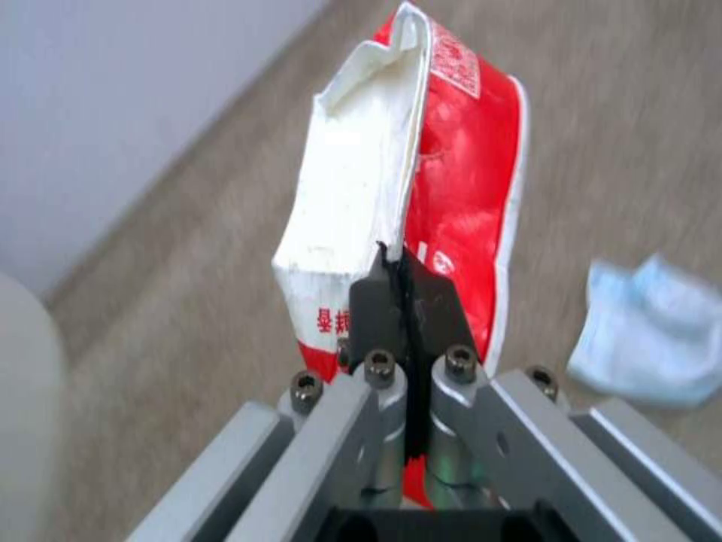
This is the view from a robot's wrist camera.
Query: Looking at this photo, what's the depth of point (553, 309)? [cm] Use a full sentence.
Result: In camera coordinates, point (553, 309) has a depth of 34 cm.
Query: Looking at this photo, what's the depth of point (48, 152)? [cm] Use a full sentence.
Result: In camera coordinates, point (48, 152) has a depth of 51 cm.
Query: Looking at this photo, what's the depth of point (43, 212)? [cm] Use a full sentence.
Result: In camera coordinates, point (43, 212) has a depth of 52 cm.
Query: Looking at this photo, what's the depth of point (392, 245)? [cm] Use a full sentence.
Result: In camera coordinates, point (392, 245) has a depth of 13 cm.
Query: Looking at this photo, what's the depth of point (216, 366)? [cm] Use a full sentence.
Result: In camera coordinates, point (216, 366) has a depth of 39 cm.
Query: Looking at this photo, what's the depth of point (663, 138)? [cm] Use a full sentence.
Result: In camera coordinates, point (663, 138) has a depth of 42 cm.
